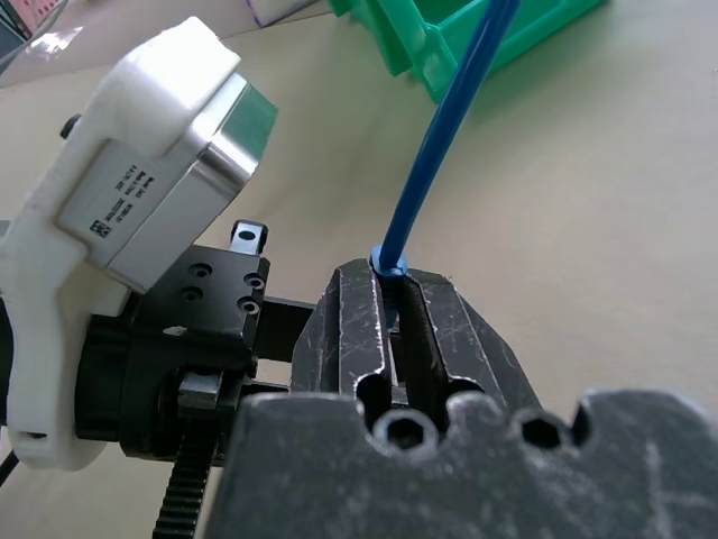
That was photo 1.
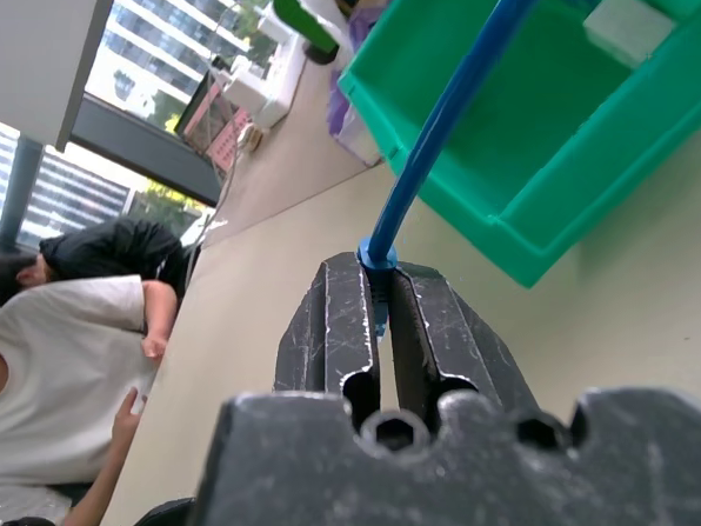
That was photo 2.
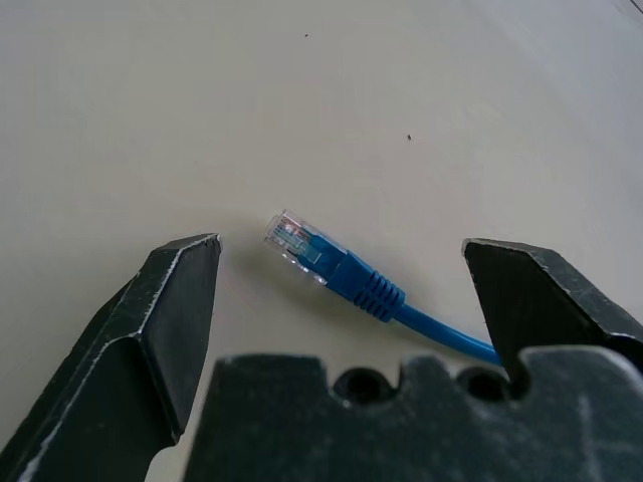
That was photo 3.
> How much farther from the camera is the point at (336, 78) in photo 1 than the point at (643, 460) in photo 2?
22.1 cm.
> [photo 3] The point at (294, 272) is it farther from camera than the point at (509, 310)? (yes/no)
Yes.
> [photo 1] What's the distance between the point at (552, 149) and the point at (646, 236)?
~5.3 cm.
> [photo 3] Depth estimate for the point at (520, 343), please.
~7.7 cm.
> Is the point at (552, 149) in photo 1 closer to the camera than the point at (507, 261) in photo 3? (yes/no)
No.
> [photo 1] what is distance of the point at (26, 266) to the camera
~9.0 cm.
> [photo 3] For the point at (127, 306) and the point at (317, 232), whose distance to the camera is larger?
The point at (317, 232).
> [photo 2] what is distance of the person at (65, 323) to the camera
~95.7 cm.
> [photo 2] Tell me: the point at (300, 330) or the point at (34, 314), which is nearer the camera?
The point at (300, 330).
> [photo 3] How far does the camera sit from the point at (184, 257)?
~7.6 cm.
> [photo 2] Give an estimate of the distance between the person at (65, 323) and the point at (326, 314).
~107.4 cm.
